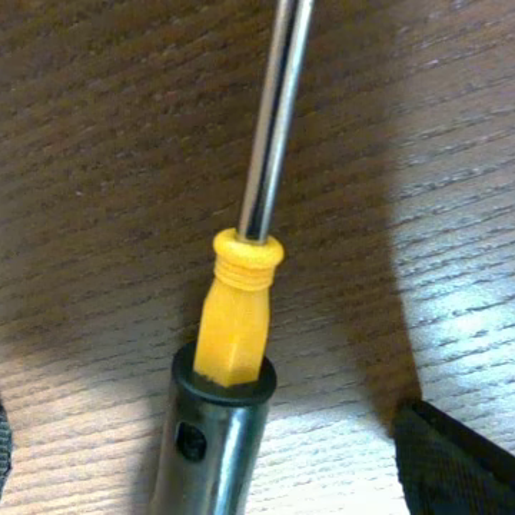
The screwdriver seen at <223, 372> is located 1 in from the end effector's fingertips.
